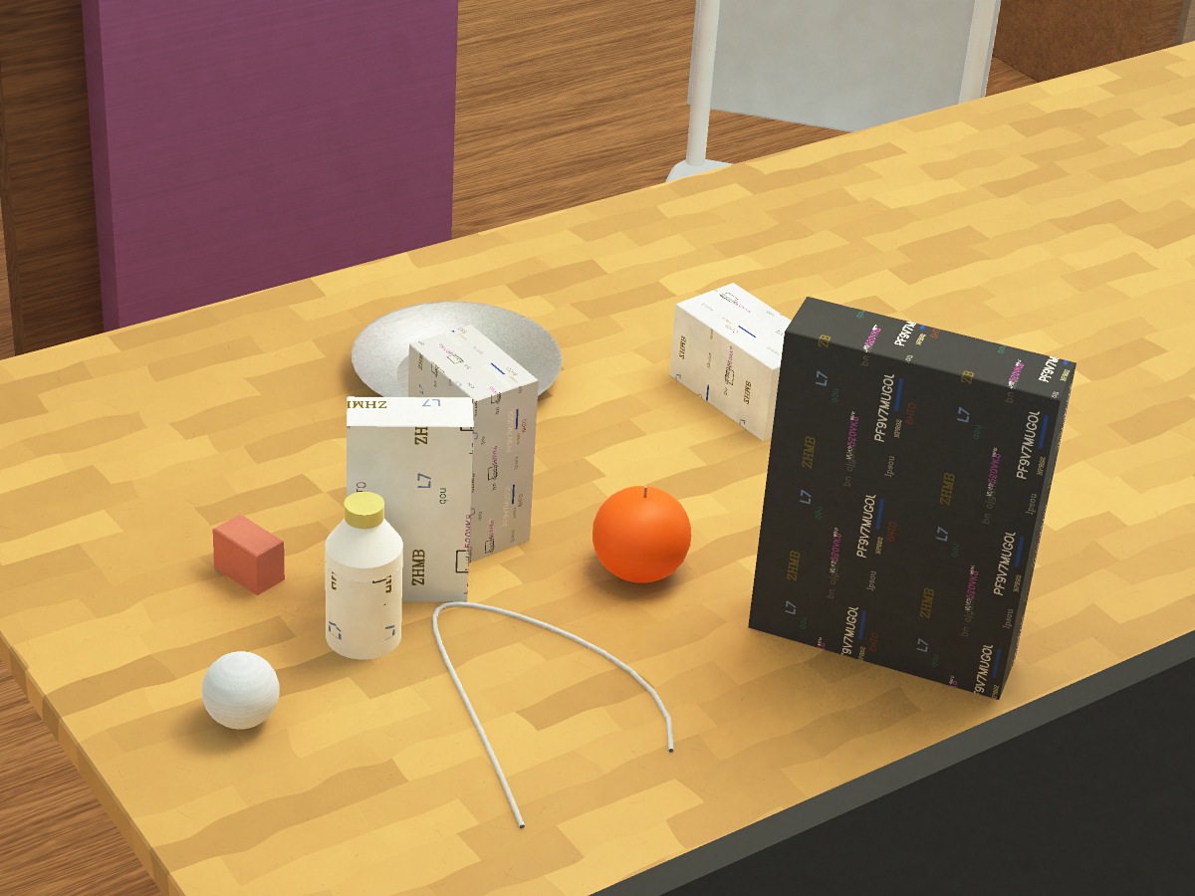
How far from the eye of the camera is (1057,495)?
6.762ft

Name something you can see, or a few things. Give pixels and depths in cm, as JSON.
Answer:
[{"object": "box", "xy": [494, 431], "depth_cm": 187.0}]

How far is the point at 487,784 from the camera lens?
1715 millimetres

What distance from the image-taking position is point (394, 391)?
2115 mm

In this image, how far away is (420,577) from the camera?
1871 millimetres

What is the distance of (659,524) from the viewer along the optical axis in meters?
1.880

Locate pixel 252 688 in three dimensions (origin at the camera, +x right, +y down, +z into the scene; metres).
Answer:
(-0.250, 0.174, 1.716)

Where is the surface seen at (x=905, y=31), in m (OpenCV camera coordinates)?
(0.428, -0.579, 3.291)

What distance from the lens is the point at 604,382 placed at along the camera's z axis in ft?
7.106

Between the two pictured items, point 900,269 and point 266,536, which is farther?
point 900,269

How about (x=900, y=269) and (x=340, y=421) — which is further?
(x=900, y=269)

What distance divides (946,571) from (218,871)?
1.906 feet

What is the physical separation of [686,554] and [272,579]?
332 mm

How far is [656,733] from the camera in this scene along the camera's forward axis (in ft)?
5.816

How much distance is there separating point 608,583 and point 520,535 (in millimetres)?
88

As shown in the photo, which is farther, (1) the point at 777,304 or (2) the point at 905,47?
(2) the point at 905,47

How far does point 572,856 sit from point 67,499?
1.898ft

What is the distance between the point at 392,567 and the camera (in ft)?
5.861
